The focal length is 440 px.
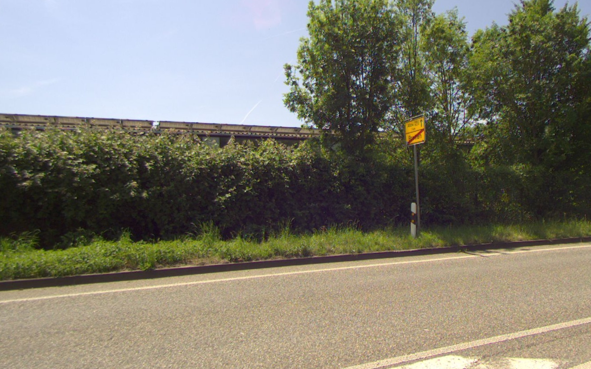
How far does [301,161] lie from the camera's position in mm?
11896

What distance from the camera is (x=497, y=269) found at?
7.62 meters

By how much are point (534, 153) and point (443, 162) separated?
7.20 meters

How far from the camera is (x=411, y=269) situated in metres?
7.75

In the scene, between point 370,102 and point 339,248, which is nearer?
point 339,248

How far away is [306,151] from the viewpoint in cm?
1246

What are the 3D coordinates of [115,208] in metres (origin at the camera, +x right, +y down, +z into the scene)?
(-3.83, 0.49, 9.58)

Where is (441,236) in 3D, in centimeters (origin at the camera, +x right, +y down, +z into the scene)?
(349, 118, 1032)

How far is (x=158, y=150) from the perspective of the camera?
10543mm

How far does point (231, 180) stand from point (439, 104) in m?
10.3

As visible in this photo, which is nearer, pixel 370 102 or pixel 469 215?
pixel 370 102

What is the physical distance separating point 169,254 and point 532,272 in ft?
20.3

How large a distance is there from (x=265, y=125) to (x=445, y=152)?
13750 millimetres

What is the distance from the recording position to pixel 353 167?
42.0 feet

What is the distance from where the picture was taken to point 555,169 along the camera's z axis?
19290 millimetres

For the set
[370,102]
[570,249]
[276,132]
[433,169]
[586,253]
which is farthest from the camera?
[276,132]

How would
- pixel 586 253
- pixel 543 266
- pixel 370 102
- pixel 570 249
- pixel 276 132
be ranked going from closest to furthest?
pixel 543 266 < pixel 586 253 < pixel 570 249 < pixel 370 102 < pixel 276 132

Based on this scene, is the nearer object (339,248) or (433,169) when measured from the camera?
(339,248)

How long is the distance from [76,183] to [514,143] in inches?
693

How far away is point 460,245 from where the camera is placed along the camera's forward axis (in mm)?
10065

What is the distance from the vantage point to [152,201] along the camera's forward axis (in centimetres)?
992

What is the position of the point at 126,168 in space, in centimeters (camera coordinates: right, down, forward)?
(-364, -34, 969)

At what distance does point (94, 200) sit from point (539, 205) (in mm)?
16535
